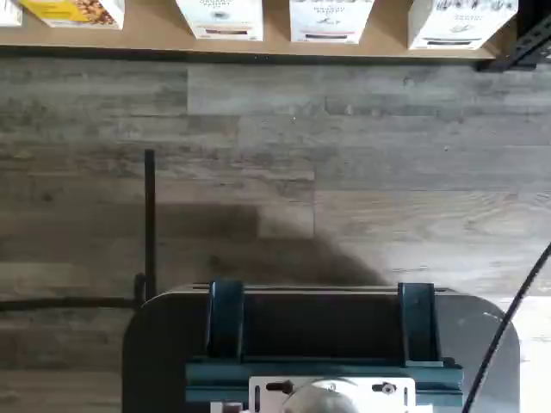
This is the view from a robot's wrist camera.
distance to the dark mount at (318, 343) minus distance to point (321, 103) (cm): -35
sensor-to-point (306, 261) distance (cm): 99
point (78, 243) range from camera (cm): 100
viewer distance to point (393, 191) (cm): 99
